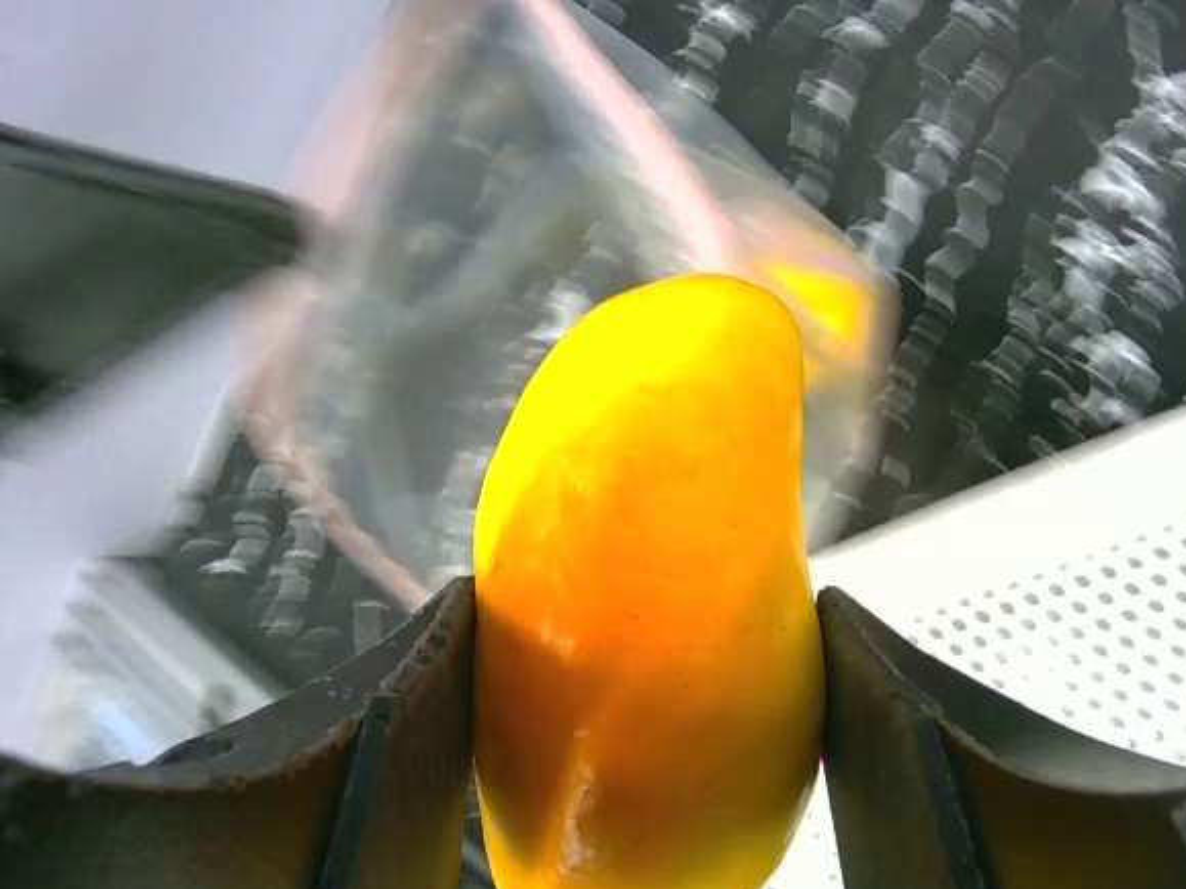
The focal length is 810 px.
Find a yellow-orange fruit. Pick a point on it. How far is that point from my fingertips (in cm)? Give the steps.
Where the fingertips would meet: pixel (654, 605), depth ≈ 14.9 cm
Yellow-orange fruit: pixel (640, 513), depth ≈ 11.6 cm
Forward = object depth − fingertip depth = 11.6 − 14.9 = -3.3 cm
Right of the fingertips ≈ -0.2 cm
Down from the fingertips ≈ -1.8 cm
Total distance = √(forward² + right² + down²) = √((-3.3)² + (-0.2)² + (-1.8)²) = 3.8 cm
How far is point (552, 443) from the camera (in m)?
0.123
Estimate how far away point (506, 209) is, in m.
0.515
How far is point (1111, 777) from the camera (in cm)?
6.4
